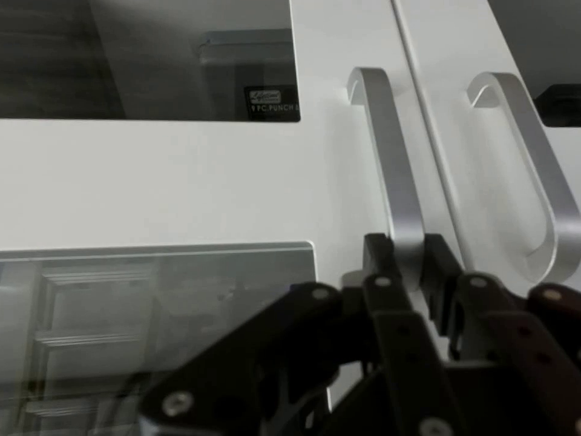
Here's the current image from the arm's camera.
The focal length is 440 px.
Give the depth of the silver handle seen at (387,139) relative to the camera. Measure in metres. 0.189 metres or so.
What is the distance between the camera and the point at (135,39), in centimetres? 42.5 centimetres.
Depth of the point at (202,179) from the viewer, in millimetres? Around 205 millimetres.
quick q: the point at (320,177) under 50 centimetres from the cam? yes
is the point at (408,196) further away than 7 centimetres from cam yes
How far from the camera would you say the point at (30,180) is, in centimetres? Depth: 20.2 centimetres.
